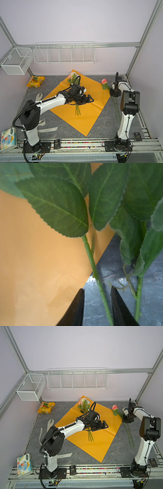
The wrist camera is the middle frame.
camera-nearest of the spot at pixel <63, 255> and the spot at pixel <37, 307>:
the spot at pixel <63, 255>
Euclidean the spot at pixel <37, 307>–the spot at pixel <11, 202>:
5.3 inches
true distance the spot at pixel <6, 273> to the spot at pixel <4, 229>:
2.4 inches
